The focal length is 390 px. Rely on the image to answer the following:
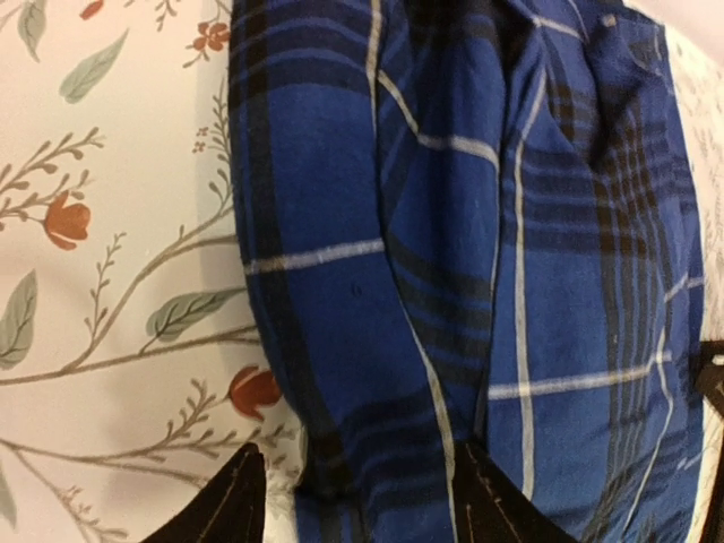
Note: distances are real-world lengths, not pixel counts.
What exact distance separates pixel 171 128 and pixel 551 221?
12.5cm

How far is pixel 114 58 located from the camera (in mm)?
95

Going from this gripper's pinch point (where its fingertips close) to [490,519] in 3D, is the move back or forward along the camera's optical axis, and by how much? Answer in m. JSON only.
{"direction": "back", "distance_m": 0.033}

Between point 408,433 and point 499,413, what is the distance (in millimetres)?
27

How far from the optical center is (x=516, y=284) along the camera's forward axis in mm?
111

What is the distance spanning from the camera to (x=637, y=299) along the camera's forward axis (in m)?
0.117

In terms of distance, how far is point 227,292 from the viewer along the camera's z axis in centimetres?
10.3

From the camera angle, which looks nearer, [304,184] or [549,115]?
[304,184]

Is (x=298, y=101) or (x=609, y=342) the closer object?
(x=298, y=101)

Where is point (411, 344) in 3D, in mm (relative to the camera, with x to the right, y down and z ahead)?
(14, 21, 102)

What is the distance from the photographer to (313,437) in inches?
3.57

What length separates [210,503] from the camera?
2.49 inches

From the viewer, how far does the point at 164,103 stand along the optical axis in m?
0.100

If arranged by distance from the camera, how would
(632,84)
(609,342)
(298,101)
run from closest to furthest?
(298,101), (609,342), (632,84)

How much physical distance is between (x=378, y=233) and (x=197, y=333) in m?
0.057

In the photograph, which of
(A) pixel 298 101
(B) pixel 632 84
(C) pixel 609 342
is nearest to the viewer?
(A) pixel 298 101

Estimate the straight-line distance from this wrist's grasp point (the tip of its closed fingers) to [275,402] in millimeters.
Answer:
29

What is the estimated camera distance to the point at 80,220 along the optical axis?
90 mm

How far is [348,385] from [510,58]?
0.111 m

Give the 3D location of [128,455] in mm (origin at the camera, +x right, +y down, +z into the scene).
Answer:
(-67, 55, 89)

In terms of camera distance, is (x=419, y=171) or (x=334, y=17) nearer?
(x=334, y=17)

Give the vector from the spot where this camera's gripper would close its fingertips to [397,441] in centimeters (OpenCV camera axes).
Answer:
(1.0, -0.5, 0.2)

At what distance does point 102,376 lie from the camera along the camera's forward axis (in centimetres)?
8.9

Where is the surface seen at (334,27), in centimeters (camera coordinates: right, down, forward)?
(-0.7, -6.6, 9.3)

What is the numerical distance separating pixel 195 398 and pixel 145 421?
0.017m

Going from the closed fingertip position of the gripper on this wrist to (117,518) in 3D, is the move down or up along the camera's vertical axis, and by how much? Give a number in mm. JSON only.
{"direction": "down", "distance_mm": 25}

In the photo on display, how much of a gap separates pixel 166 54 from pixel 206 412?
0.111m
